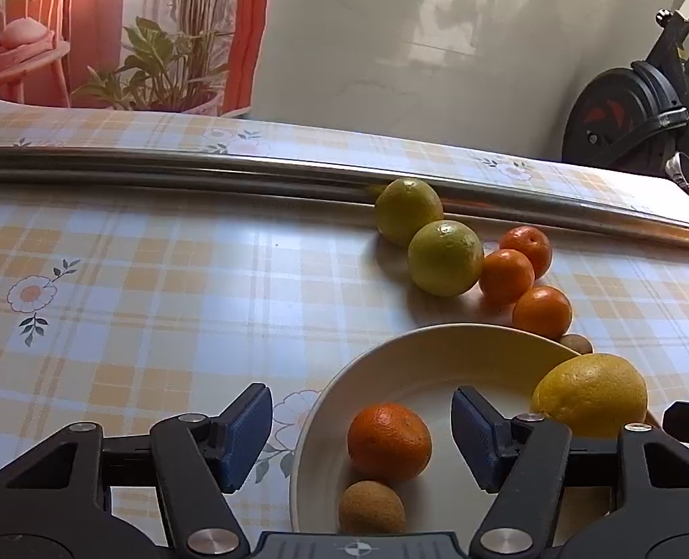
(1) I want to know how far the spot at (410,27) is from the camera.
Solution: 1304mm
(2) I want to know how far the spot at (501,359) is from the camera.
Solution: 256mm
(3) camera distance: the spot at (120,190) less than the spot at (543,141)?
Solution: Yes
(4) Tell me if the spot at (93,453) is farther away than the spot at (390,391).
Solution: No
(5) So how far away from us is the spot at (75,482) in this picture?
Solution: 69mm
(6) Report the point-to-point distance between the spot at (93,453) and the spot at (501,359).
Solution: 219mm
